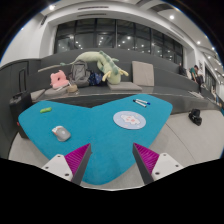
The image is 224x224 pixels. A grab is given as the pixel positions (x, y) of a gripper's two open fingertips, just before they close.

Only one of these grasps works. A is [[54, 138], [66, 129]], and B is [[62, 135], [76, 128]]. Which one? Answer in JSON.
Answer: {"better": "A", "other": "finger_hits_object"}

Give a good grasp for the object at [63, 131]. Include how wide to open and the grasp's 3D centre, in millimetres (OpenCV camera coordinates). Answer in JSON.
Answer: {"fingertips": [[54, 138], [67, 129]], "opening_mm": 90, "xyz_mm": [-258, 111, 379]}

